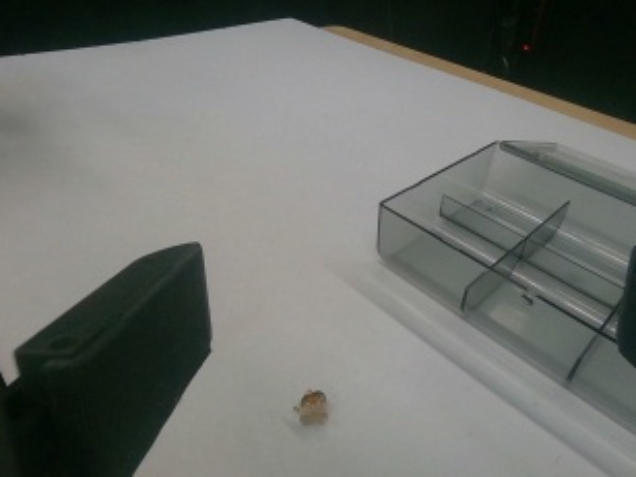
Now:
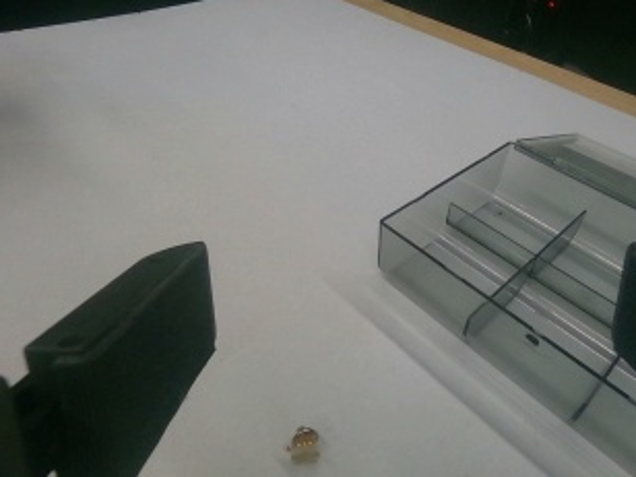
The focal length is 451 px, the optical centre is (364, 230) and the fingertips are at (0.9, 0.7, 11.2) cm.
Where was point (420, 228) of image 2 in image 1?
[416, 215]
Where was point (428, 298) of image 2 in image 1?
[427, 278]
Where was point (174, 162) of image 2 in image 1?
[175, 166]
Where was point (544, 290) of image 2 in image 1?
[536, 271]
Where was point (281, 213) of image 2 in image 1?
[281, 209]
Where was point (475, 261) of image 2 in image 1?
[470, 248]
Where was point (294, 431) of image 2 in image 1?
[302, 393]
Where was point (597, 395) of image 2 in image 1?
[589, 353]
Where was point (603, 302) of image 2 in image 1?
[593, 281]
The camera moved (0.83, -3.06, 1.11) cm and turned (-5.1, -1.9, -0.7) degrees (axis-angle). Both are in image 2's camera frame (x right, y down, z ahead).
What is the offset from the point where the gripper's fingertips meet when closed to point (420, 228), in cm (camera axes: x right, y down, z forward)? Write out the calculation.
Same point in image 1: (416, 215)
Lens distortion: small
With the camera's turn undone = (416, 215) rotated by (5.1, 1.9, 0.7) degrees = (432, 175)
Parallax in y = 175 − 228 = -53 px
Pixels from centre = 175 − 230 = -55 px
Depth = (focal length × move down − pixels from centre × move ahead) / parallax = (451 × (-3.06) − (-55) × 1.11) / (-53) = (-1380.06 − (-61.05)) / (-53) = -1319.01 / (-53) = 24.9 cm
Right of the camera = (x − centre x) × depth / focal length = (420 − 364) × 24.9 / 451 = 3.1 cm
Down from the camera = (y − centre y) × depth / focal length = (228 − 230) × 24.9 / 451 = -0.1 cm
From the fingertips = (right, down, depth) − fingertips = (3.1, -0.1, 24.9) − (0.9, 0.7, 11.2) = (2.2, -0.8, 13.7) cm
Between the fingers? no
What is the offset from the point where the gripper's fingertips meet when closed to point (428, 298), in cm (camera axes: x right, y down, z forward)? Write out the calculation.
Same point in image 1: (427, 278)
Lens distortion: small
With the camera's turn undone = (427, 278) rotated by (5.1, 1.9, 0.7) degrees = (442, 239)
Parallax in y = 239 − 298 = -59 px
Pixels from centre = 239 − 230 = 9 px
Depth = (focal length × move down − pixels from centre × move ahead) / parallax = (451 × (-3.06) − 9 × 1.11) / (-59) = (-1380.06 − 9.99) / (-59) = -1390.05 / (-59) = 23.6 cm
Right of the camera = (x − centre x) × depth / focal length = (428 − 364) × 23.6 / 451 = 3.3 cm
Down from the camera = (y − centre y) × depth / focal length = (298 − 230) × 23.6 / 451 = 3.6 cm
From the fingertips = (right, down, depth) − fingertips = (3.3, 3.6, 23.6) − (0.9, 0.7, 11.2) = (2.4, 2.9, 12.4) cm
Between the fingers? no
